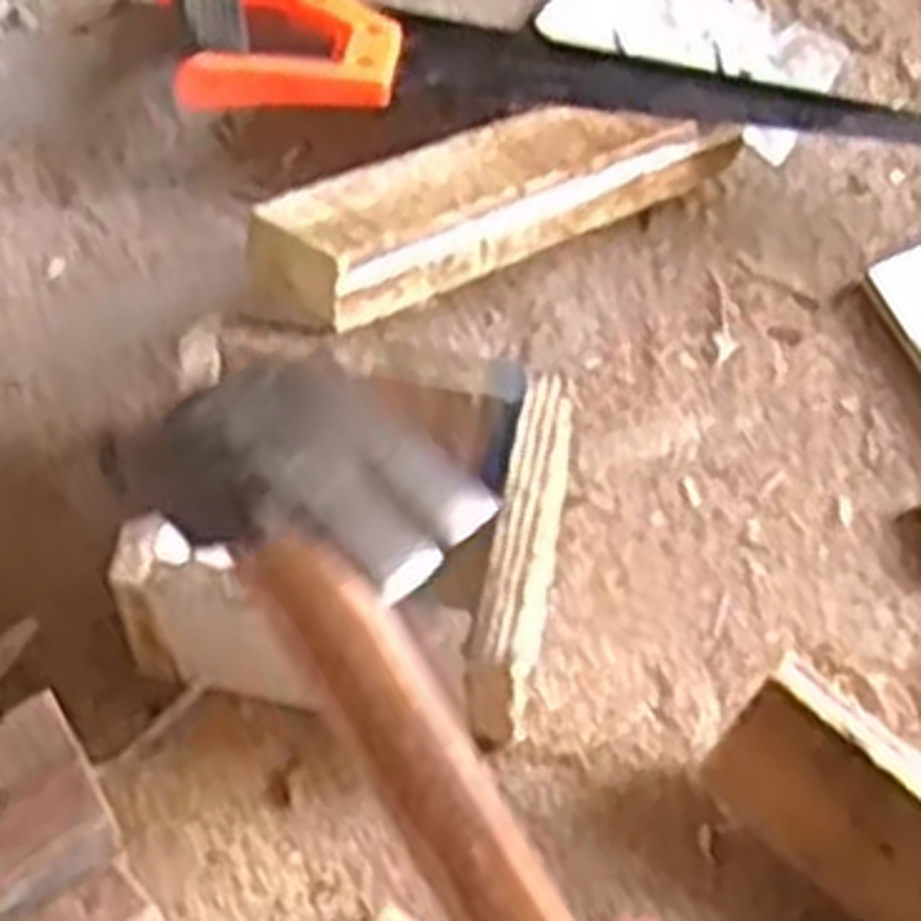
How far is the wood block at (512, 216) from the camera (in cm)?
80.6
